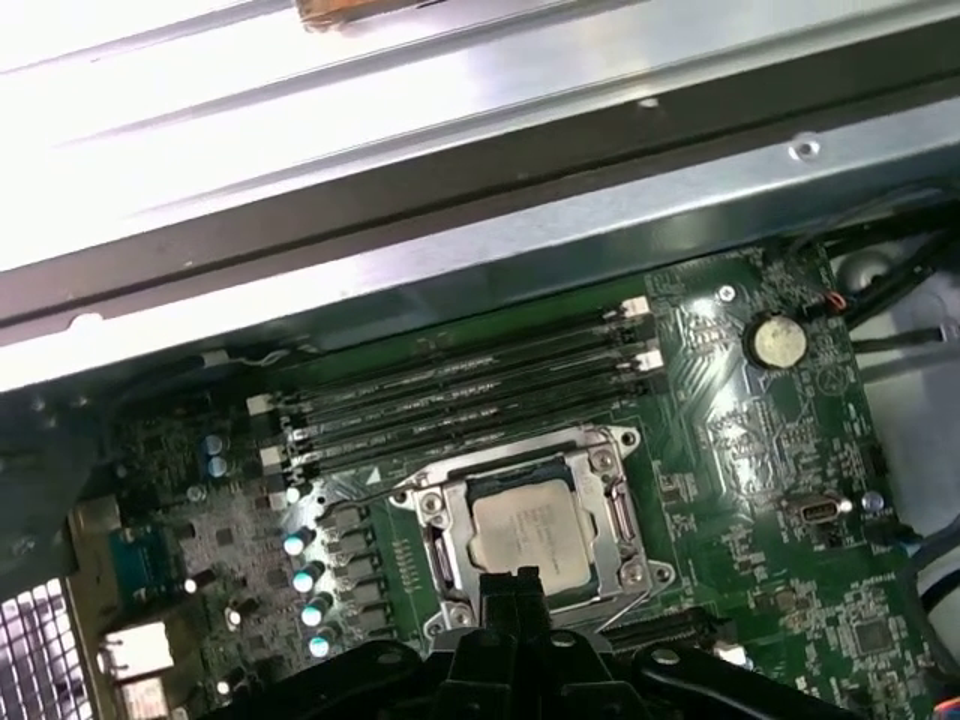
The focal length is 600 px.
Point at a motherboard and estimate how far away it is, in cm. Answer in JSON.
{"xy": [654, 438], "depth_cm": 23.8}
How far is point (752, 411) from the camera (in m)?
0.237
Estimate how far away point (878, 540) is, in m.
0.233
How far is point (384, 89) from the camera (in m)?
0.266
